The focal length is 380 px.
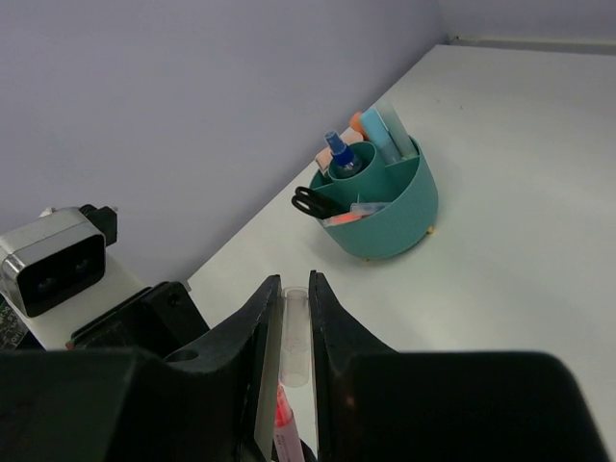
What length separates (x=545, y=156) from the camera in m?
0.444

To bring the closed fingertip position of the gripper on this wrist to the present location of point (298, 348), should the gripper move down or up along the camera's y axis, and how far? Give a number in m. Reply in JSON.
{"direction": "down", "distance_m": 0.026}

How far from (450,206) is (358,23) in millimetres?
382

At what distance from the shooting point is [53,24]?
18.50 inches

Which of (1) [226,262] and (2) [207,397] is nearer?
(2) [207,397]

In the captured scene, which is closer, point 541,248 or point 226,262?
point 541,248

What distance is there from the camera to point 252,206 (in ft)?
2.325

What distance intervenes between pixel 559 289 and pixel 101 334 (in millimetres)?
372

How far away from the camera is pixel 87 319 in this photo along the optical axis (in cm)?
19.5

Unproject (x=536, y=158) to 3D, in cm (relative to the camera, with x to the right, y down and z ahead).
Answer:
(27.1, -9.0, 45.0)

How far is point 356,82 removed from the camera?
69.5 centimetres

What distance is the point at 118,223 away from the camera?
0.613 metres

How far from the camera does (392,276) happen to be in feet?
1.495

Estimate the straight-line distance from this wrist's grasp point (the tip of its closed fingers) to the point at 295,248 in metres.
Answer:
0.433

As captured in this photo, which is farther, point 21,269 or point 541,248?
point 541,248

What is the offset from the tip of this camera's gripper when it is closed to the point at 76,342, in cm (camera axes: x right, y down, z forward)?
(-10.7, 3.3, 3.2)

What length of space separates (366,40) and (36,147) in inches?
21.55

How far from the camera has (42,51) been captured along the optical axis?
18.77 inches

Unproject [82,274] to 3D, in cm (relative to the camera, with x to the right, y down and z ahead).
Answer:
(-11.4, 2.1, 18.9)

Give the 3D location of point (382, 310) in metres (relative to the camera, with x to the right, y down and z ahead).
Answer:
(0.083, 0.088, 0.435)

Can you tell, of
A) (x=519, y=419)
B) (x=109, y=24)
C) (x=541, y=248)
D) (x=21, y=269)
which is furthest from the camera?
(x=109, y=24)

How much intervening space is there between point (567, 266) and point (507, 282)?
54 millimetres

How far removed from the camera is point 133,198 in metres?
0.606

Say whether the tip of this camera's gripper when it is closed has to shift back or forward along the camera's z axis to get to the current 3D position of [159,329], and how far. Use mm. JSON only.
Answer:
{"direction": "forward", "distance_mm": 58}

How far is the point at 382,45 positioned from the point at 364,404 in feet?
2.482

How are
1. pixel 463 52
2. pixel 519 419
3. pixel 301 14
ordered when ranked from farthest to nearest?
pixel 463 52
pixel 301 14
pixel 519 419

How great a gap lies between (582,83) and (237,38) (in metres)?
0.480
